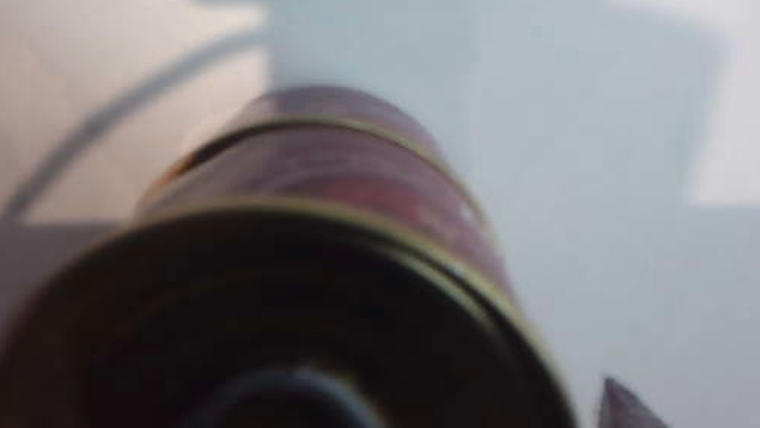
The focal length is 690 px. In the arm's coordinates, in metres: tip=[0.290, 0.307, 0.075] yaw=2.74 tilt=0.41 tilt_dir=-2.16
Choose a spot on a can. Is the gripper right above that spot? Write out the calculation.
Can: at (300, 290)
Where the gripper would land: (334, 284)
Error right in the picture ≈ -0.001 m
Error up in the picture ≈ 0.028 m
Picture right, in the arm's axes = (cos(yaw), sin(yaw)) = (cos(2.74), sin(2.74)) = (-0.920, 0.391)
Picture up, in the arm's axes = (-sin(yaw), cos(yaw)) = (-0.391, -0.920)
Move = error right · picture right + error up · picture up = -0.001 · (-0.920, 0.391) + 0.028 · (-0.391, -0.920) = (-0.010, -0.026) m
New position = tip + move = (0.290, 0.307) + (-0.010, -0.026) = (0.280, 0.281) m
Distance to move = √((-0.010)² + (-0.026)²) = 0.028 m
Lined up (within 0.02 m)? 0.028 ≥ 0.02, so no
